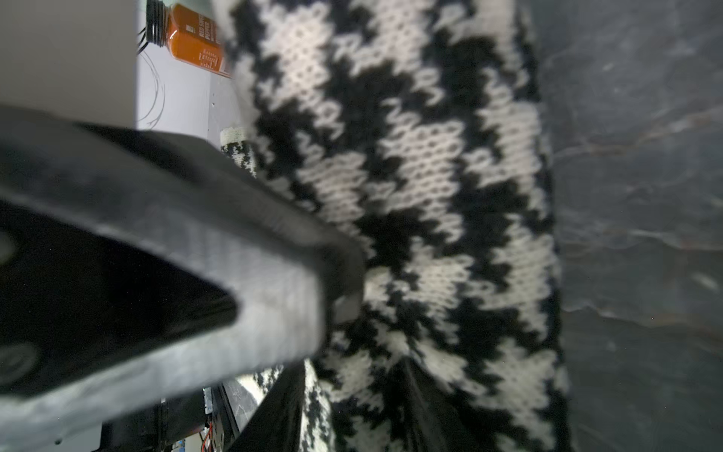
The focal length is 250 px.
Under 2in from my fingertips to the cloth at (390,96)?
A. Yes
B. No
B. No
